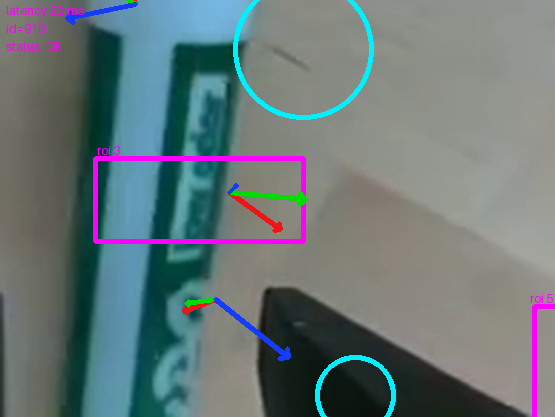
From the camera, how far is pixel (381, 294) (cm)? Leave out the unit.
13.3
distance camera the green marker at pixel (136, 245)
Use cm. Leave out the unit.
9.5
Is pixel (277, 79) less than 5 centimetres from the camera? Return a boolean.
false
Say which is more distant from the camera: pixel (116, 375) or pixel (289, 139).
pixel (289, 139)
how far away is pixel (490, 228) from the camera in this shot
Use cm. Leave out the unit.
13.3
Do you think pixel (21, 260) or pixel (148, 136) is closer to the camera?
pixel (148, 136)
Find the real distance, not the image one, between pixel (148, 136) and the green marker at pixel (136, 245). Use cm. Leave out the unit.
1.1
